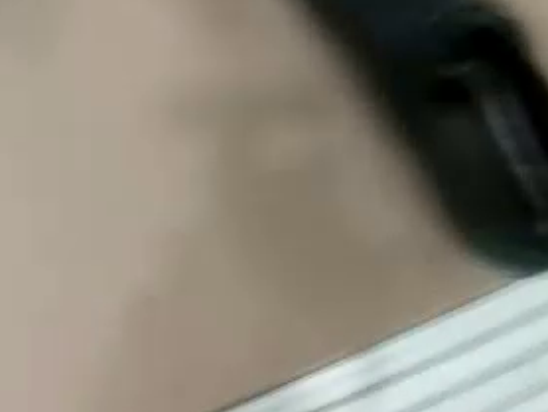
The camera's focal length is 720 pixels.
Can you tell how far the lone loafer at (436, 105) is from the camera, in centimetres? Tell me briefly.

Around 29 centimeters.

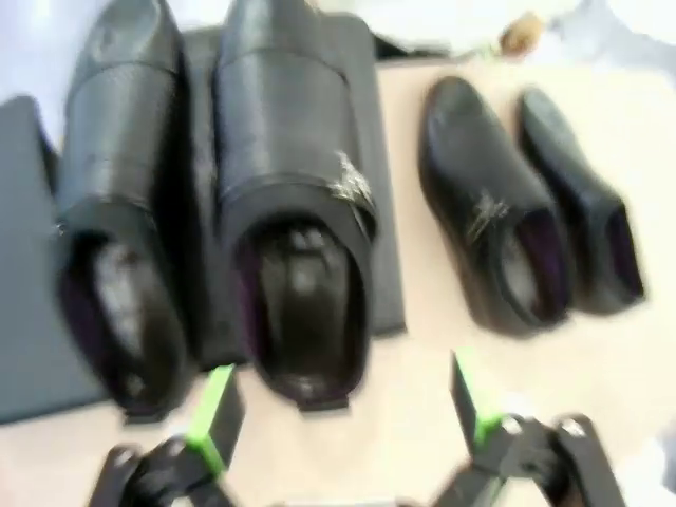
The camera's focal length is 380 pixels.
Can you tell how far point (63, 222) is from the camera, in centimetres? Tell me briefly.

Around 14 centimeters.

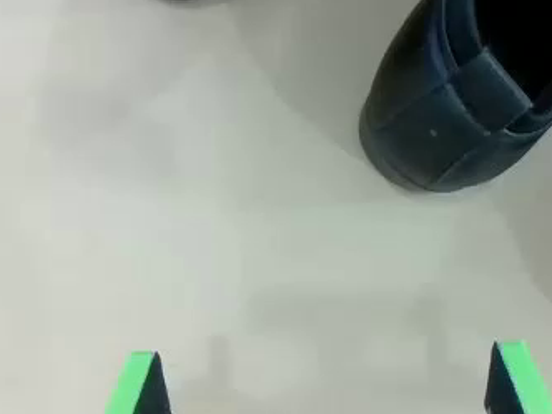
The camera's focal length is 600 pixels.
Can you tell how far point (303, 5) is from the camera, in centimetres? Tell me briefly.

Around 28 centimeters.

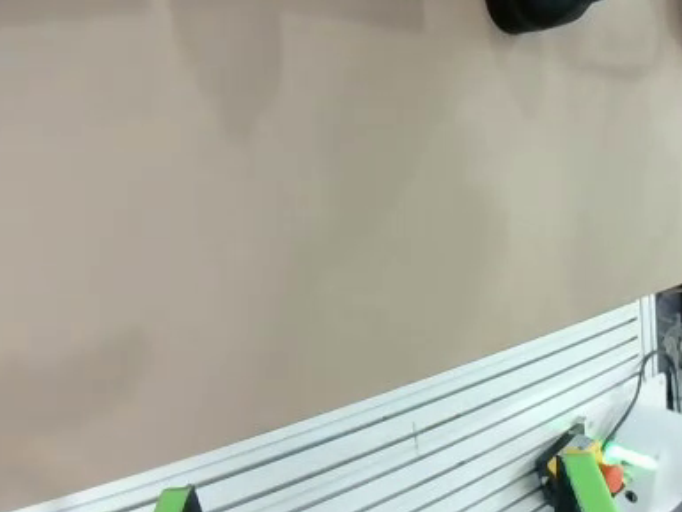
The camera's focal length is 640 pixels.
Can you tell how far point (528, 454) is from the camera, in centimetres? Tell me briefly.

Around 79 centimeters.

